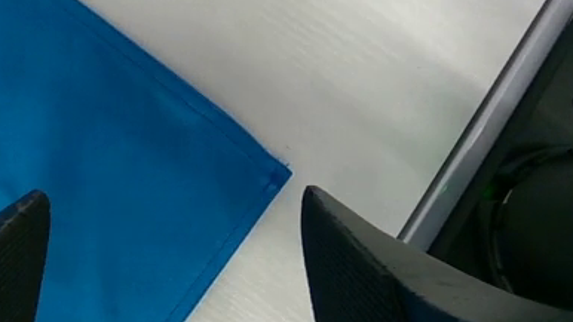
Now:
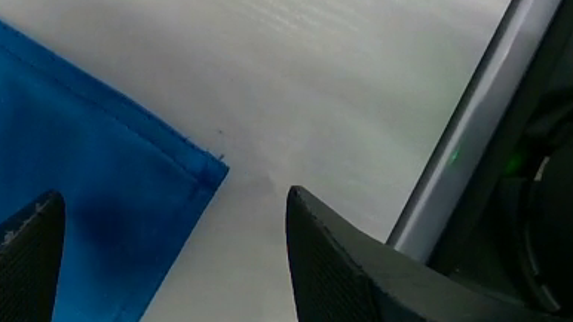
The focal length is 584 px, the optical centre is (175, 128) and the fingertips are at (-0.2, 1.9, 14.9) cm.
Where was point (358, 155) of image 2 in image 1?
[381, 174]
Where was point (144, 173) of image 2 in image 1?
[233, 169]
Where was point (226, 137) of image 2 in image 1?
[292, 151]
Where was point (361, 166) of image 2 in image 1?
[382, 183]
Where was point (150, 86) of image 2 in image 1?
[243, 109]
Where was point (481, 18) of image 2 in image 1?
[474, 89]
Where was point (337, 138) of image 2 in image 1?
[368, 161]
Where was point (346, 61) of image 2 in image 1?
[378, 107]
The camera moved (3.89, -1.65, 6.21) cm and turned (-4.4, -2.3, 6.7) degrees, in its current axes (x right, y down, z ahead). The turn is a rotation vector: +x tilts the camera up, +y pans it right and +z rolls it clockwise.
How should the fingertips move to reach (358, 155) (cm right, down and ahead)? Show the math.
Same point in image 1: (381, 174)
Lens distortion: small
Without the rotation = (381, 174) rotated by (4.4, 2.3, -6.7) degrees = (409, 103)
Parallax in y = 103 − 155 = -52 px
Pixels from centre = 103 − 128 = -25 px
Depth = (focal length × move down − pixels from centre × move ahead) / parallax = (584 × (-1.65) − (-25) × 6.21) / (-52) = (-963.6 − (-155.25)) / (-52) = -808.35 / (-52) = 15.5 cm
Right of the camera = (x − centre x) × depth / focal length = (358 − 175) × 15.5 / 584 = 4.9 cm
Down from the camera = (y − centre y) × depth / focal length = (155 − 128) × 15.5 / 584 = 0.7 cm
Offset = (right, down, depth) − fingertips = (4.9, 0.7, 15.5) − (-0.2, 1.9, 14.9) = (5.1, -1.2, 0.6) cm
Would the fingertips close on that exact spot? no
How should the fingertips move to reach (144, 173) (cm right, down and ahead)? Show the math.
Same point in image 1: (233, 169)
Lens distortion: small
Without the rotation = (233, 169) rotated by (4.4, 2.3, -6.7) degrees = (258, 116)
Parallax in x = 258 − 144 = 114 px
Pixels from centre = 258 − 175 = 83 px
Depth = (focal length × move right − pixels from centre × move ahead) / parallax = (584 × 3.89 − 83 × 6.21) / 114 = (2271.76 − 515.43) / 114 = 1756.33 / 114 = 15.4 cm
Right of the camera = (x − centre x) × depth / focal length = (144 − 175) × 15.4 / 584 = -0.8 cm
Down from the camera = (y − centre y) × depth / focal length = (173 − 128) × 15.4 / 584 = 1.2 cm
Offset = (right, down, depth) − fingertips = (-0.8, 1.2, 15.4) − (-0.2, 1.9, 14.9) = (-0.6, -0.7, 0.5) cm
Would the fingertips close on that exact spot? maybe
